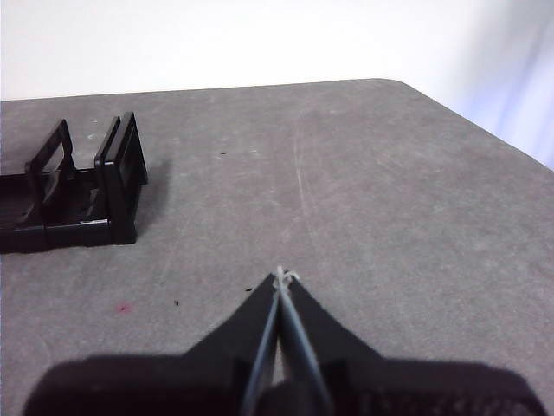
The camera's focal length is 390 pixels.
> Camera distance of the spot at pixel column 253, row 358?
It's roughly 7.9 cm from the lens.
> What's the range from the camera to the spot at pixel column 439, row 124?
57.8 cm or so.
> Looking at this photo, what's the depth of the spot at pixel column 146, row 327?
26.3 cm from the camera.
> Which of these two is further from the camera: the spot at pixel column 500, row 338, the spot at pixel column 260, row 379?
The spot at pixel column 500, row 338, I'd say.
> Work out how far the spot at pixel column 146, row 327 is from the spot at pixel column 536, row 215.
It's about 36.2 cm.
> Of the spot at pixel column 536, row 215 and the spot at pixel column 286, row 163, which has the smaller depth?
The spot at pixel column 536, row 215, it seems.
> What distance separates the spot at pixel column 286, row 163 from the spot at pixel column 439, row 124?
Close to 25.9 cm.
